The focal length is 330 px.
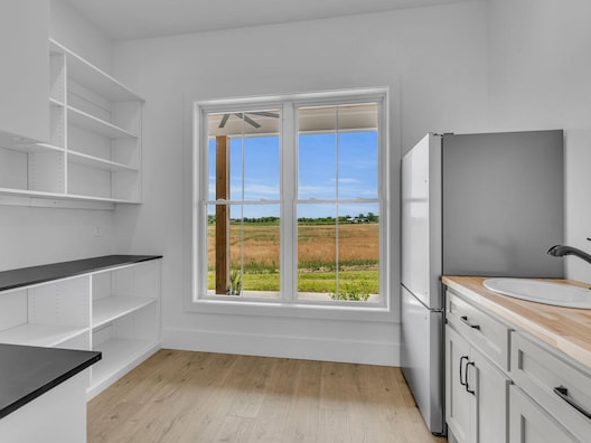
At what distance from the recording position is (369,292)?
3.06 metres

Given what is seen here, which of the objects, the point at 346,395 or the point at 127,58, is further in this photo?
the point at 127,58

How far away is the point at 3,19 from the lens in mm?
627

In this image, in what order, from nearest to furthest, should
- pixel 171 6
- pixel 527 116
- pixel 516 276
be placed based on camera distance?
pixel 516 276 < pixel 527 116 < pixel 171 6

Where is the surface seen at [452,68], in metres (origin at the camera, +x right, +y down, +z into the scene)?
(1.31, -1.27, 2.85)

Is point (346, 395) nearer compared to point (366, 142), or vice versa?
point (346, 395)

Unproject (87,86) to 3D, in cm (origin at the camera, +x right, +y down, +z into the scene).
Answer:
(-182, -118, 283)

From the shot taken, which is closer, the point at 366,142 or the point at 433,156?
the point at 433,156

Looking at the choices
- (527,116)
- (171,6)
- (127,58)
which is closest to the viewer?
(527,116)

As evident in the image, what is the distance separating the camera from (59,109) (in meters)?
2.28

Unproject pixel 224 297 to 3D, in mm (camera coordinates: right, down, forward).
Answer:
(-699, 740, 3218)

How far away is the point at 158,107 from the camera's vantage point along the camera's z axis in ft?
10.5

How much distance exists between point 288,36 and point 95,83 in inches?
68.2

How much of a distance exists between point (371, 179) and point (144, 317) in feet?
8.16

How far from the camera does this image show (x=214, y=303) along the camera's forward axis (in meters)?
3.11

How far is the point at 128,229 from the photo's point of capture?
3.24m

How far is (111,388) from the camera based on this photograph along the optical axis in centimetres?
239

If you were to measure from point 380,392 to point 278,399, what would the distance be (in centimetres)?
74

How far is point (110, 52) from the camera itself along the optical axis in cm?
325

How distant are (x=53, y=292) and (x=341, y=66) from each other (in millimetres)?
2936

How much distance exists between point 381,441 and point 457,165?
1.63 metres

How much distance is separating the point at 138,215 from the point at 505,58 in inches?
133

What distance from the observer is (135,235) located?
3.23 m
